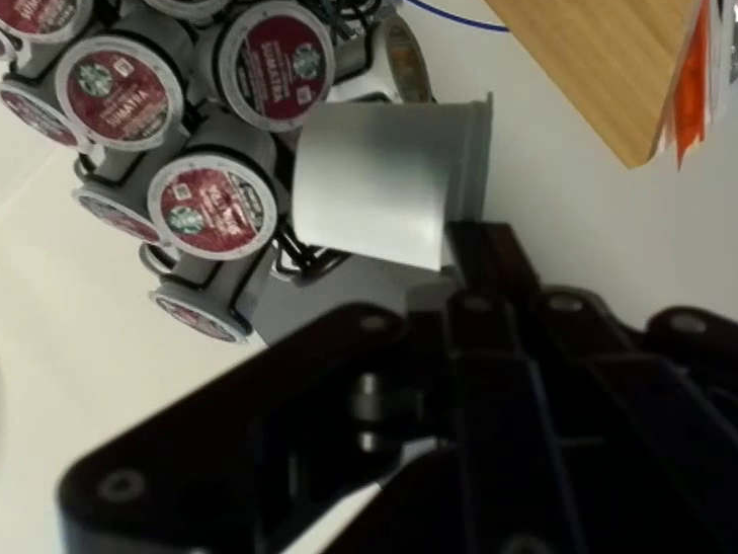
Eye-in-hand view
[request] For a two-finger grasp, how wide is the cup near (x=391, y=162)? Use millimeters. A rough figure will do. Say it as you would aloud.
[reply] Forty-six millimetres
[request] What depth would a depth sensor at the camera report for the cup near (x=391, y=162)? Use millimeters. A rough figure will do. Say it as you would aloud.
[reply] One hundred seventy-three millimetres
